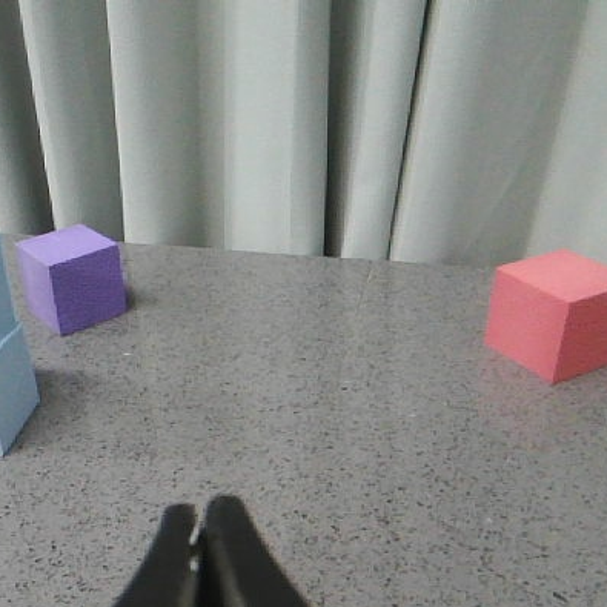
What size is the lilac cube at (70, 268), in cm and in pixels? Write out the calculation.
Real span: about 8.1 cm
Edge pixels: (59, 229), (87, 327)
Span in pixels = sqrt((87 - 59)^2 + (327 - 229)^2) = 102 px
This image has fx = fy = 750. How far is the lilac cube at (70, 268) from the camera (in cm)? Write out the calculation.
Distance = focal length * real span / span in pixels = 750 * 8.1 / 102 = 59.6 cm
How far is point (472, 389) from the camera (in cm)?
49.1
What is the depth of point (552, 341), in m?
0.481
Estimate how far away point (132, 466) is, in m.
0.442
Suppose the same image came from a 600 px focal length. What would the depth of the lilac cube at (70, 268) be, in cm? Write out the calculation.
Distance = focal length * real span / span in pixels = 600 * 8.1 / 102 = 47.6 cm
